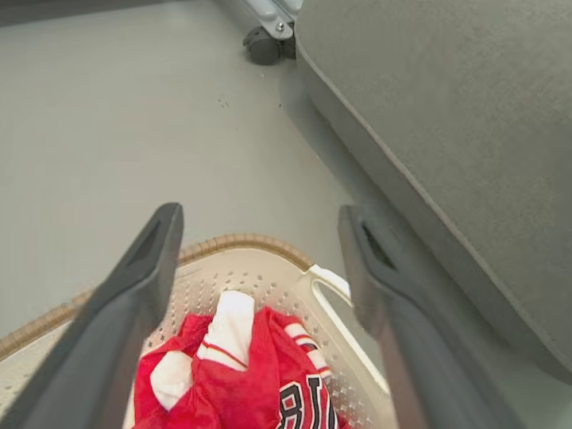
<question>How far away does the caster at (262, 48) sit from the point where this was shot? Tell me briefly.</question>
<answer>About 61.4 cm from the camera.</answer>
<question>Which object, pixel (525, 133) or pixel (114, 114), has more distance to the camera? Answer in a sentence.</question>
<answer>Pixel (114, 114), it's more distant.</answer>
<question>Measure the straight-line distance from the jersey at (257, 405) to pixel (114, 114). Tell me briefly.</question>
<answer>About 40.1 cm, straight-line.</answer>
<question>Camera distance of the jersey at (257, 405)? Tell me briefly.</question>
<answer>About 31.2 cm.</answer>
